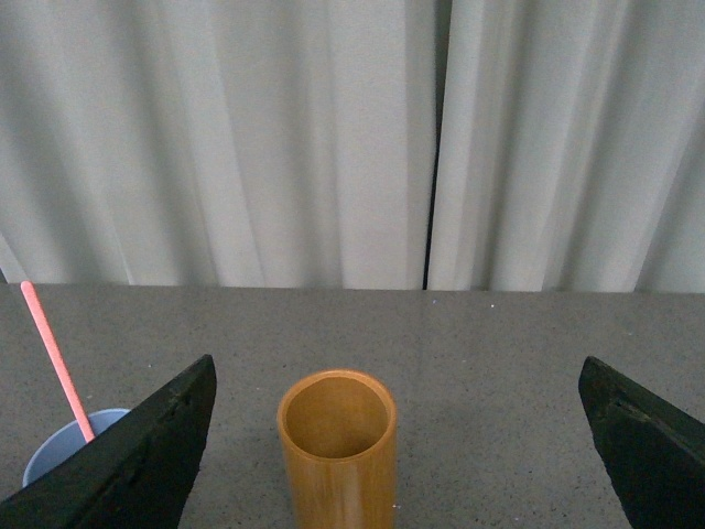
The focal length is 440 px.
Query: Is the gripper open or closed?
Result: The gripper is open.
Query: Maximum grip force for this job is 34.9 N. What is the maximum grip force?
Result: The maximum grip force is 34.9 N.
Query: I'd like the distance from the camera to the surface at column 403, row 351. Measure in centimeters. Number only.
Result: 54.2
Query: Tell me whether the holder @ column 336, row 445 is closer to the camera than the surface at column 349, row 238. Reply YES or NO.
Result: YES
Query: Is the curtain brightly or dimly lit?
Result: Fairly dim, soft light
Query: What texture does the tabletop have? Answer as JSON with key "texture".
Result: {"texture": "speckled"}
